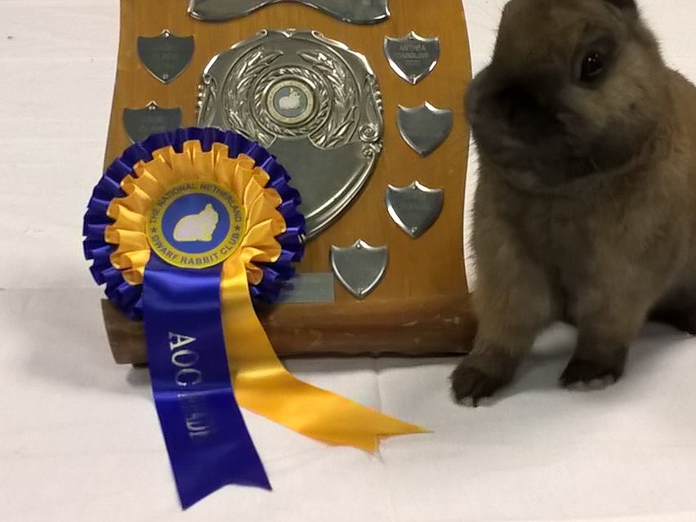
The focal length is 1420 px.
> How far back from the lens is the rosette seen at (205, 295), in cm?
69.9 cm
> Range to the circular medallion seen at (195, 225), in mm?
725 mm
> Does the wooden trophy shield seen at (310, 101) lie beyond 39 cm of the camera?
Yes
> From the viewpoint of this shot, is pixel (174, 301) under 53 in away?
Yes
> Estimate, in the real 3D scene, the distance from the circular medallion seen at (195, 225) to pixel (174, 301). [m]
0.046 m
